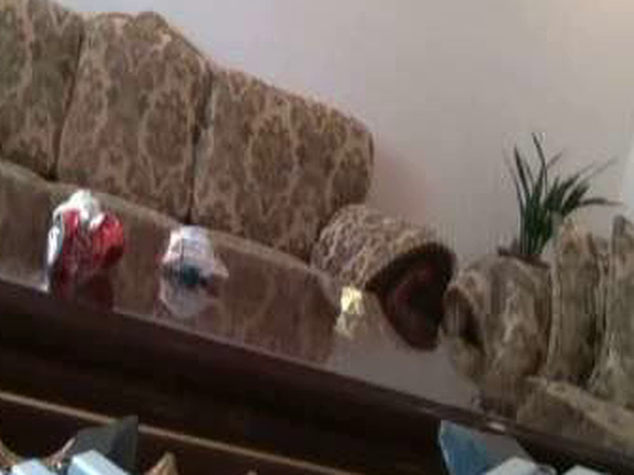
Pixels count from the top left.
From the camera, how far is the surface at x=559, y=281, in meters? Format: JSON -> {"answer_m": 2.010}
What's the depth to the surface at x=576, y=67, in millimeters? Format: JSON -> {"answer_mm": 3569}
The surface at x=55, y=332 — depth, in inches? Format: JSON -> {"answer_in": 27.6}
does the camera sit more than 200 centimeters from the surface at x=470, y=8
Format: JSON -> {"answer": true}
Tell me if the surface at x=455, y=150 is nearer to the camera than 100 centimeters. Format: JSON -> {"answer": false}
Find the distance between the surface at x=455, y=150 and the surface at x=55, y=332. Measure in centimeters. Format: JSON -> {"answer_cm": 290.5}
